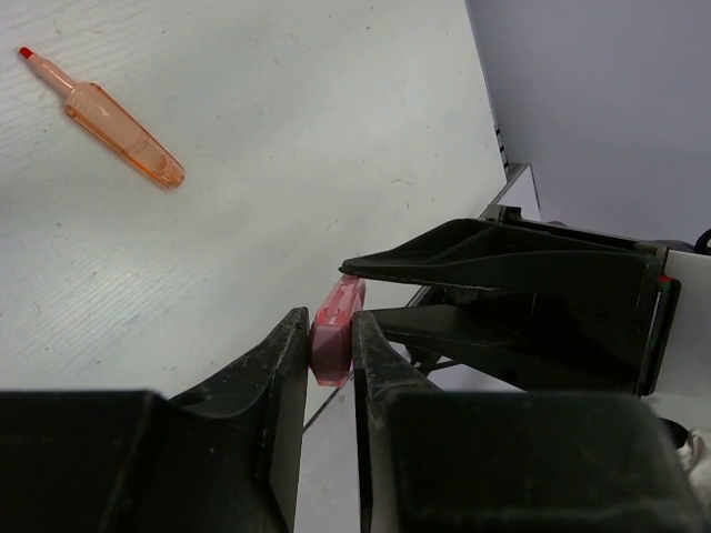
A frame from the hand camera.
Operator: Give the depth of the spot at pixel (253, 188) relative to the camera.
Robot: Approximately 37.9 centimetres
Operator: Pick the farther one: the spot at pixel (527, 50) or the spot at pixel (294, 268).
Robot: The spot at pixel (527, 50)
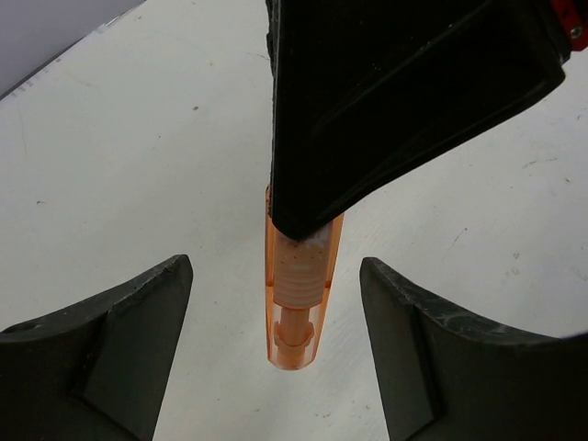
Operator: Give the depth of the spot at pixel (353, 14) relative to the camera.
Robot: Approximately 7.9 centimetres
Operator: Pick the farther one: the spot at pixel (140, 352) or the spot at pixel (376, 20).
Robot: The spot at pixel (140, 352)
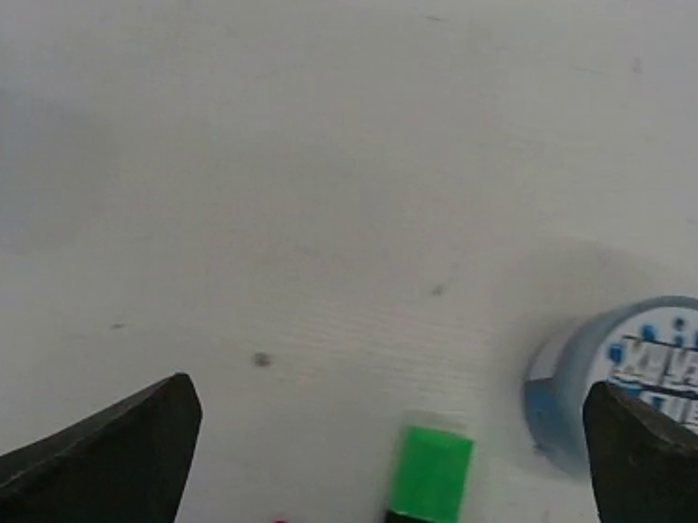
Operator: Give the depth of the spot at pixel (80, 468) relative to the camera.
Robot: Approximately 10.2 centimetres
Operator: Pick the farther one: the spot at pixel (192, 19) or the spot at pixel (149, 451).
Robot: The spot at pixel (192, 19)
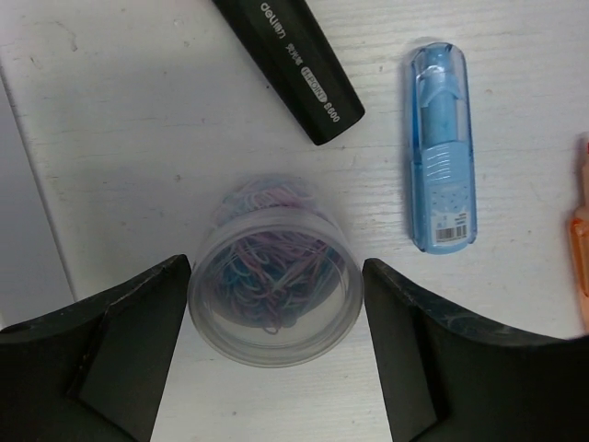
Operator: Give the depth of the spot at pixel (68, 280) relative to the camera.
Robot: Approximately 17.2 centimetres
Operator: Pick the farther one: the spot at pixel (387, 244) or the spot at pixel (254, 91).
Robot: The spot at pixel (387, 244)
